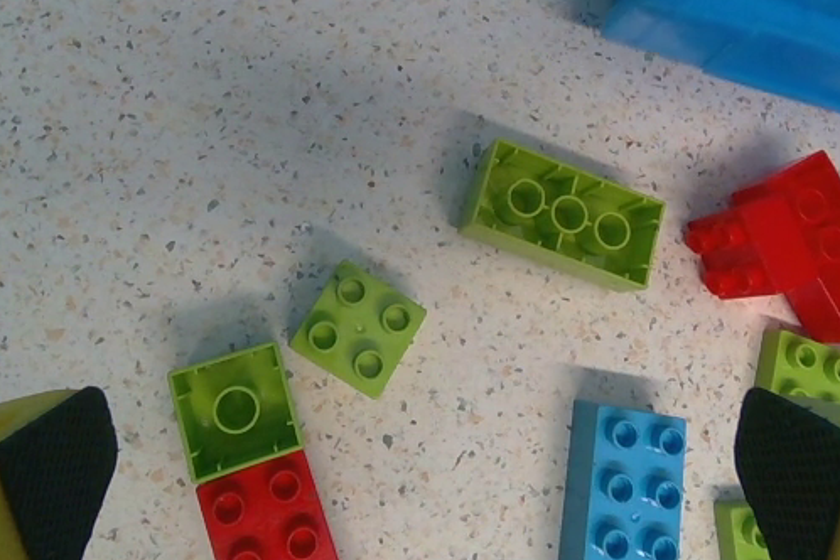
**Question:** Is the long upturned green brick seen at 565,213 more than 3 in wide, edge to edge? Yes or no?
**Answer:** no

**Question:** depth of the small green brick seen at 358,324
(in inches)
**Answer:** About 7.9 in from the camera.

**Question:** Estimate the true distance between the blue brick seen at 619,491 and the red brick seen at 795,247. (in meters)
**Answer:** It comes to 0.101 m.

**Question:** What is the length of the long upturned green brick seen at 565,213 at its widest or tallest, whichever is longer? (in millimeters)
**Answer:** Estimated 66 mm.

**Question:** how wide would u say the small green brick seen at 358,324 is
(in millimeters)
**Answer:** The small green brick seen at 358,324: about 31 mm.

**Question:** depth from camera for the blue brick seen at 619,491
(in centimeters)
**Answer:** The depth is 20.3 cm.

